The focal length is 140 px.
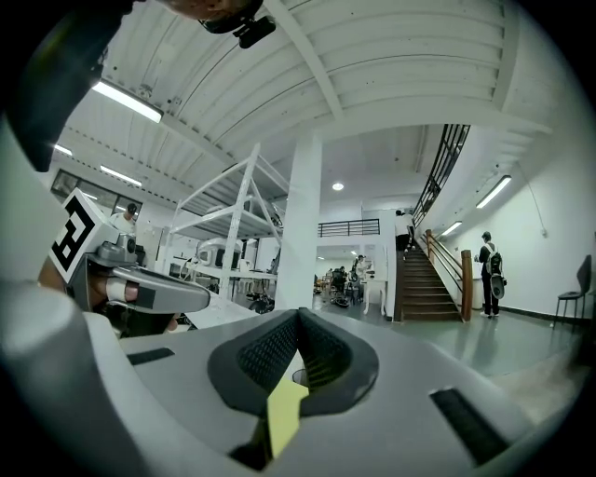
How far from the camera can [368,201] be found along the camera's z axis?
21.154 feet

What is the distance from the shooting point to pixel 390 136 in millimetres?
3668

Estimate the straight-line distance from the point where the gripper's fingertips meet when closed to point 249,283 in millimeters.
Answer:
4384

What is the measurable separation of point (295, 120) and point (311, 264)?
1753mm

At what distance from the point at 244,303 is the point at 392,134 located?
21.744 ft

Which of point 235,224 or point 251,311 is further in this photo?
point 251,311

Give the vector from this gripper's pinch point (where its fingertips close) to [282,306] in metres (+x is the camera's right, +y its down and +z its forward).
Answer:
(-0.115, 0.454, 0.901)

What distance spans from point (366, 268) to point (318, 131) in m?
4.753

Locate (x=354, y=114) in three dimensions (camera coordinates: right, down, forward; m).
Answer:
(0.610, -1.375, 1.185)

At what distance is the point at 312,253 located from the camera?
120.5 cm

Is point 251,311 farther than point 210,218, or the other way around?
point 251,311

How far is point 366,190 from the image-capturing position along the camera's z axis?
5.986m

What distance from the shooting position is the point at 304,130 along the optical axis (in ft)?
4.718

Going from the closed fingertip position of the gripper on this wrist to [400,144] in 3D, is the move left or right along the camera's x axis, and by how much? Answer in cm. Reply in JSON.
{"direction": "right", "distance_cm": 372.0}

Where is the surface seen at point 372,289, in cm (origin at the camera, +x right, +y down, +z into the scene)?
(171.2, 115.5, 293.4)

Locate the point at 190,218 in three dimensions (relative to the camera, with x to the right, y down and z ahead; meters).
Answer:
(-3.810, -0.733, 4.228)

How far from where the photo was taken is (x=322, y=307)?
3.127 metres

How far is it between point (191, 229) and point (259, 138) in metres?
1.585

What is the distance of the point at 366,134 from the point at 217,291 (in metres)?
5.918

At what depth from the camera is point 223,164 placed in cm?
210.0

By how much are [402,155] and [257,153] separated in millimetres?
6142

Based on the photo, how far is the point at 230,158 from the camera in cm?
214.7

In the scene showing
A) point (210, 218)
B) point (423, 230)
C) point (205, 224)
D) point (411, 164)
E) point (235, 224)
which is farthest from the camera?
point (411, 164)

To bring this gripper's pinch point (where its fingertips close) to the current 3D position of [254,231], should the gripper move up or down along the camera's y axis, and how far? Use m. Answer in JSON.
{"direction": "up", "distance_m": 0.133}

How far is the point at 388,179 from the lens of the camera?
18.252 feet

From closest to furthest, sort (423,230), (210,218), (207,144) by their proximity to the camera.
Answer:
(210,218), (207,144), (423,230)

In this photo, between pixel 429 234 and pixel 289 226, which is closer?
pixel 289 226
